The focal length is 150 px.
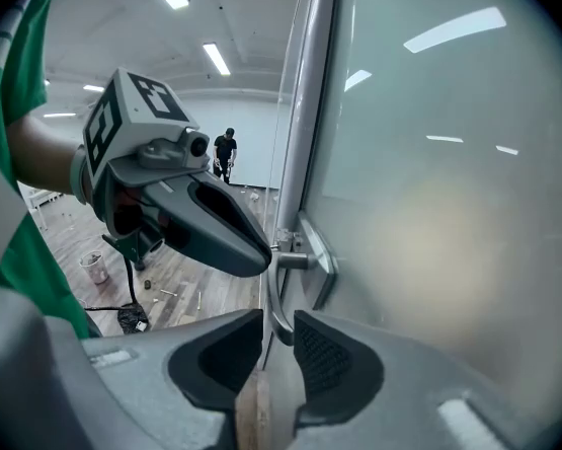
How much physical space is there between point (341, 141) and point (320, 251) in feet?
0.464

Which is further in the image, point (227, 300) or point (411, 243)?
point (227, 300)

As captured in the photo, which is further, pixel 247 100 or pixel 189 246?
pixel 247 100

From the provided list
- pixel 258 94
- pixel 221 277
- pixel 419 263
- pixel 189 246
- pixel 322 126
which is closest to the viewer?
pixel 419 263

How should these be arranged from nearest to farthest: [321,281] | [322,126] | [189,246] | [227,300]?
[189,246]
[321,281]
[322,126]
[227,300]

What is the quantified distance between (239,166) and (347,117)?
15.822ft

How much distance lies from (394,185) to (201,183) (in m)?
0.169

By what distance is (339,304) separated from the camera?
6.00 inches

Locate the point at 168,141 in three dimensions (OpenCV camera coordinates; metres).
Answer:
(-0.099, -0.076, 0.110)

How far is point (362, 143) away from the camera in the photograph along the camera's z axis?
0.134 meters

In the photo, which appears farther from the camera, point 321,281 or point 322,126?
point 322,126

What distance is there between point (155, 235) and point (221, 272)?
60.74 inches

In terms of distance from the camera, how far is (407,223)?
0.281 ft

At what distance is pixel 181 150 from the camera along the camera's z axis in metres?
0.122

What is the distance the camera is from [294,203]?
0.986ft

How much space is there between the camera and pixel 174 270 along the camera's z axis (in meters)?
1.426

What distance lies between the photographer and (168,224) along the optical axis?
10.4 centimetres

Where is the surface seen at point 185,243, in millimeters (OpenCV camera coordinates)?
(-72, 14, 104)

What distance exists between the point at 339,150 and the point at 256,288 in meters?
1.412

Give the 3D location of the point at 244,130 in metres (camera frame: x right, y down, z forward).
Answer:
(-1.048, -2.775, 4.045)

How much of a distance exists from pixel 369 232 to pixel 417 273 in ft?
0.184

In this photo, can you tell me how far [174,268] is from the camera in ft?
4.764

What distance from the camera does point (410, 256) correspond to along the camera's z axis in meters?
0.081
